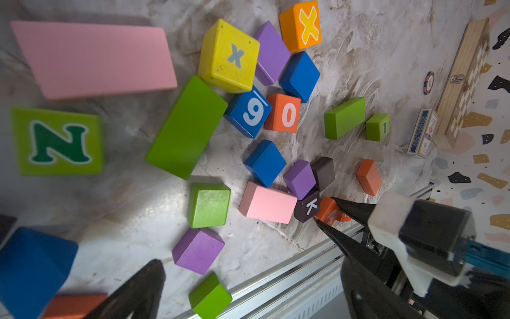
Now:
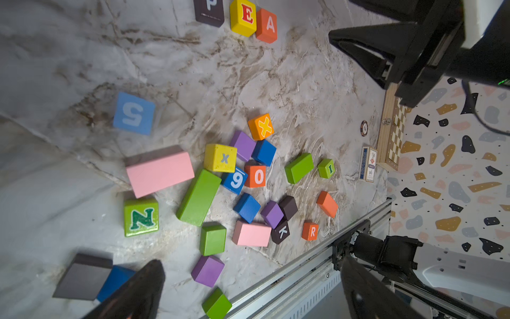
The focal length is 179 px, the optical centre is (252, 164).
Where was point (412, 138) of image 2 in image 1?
[482, 107]
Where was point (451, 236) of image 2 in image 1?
[508, 236]
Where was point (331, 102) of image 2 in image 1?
[400, 28]
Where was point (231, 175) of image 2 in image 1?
[245, 99]
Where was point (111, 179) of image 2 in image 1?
out of view
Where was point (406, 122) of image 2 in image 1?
[478, 85]
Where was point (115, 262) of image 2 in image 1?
[24, 222]
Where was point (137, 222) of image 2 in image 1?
[48, 150]
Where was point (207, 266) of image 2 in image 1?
[197, 243]
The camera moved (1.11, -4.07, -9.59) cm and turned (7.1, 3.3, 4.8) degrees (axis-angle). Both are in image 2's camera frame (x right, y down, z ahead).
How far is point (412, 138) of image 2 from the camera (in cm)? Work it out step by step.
Match in image 1: (482, 107)
Lens distortion: small
Without the rotation = (482, 107) rotated by (-7.1, -3.3, -4.8) degrees = (445, 117)
Disparity in x = 445 - 412 = 33 px
Pixels from centre = 445 - 252 = 193 px
Depth = (focal length * move right - pixels from centre * move ahead) / disparity = (179 * 1.11 - 193 * (-9.59)) / 33 = (198.69 - (-1850.87)) / 33 = 2049.56 / 33 = 62.1 cm
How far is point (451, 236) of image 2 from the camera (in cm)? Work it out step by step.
Match in image 1: (508, 236)
Lens distortion: small, but non-square pixels can throw off triangulation
Estimated depth ~ 57.6 cm
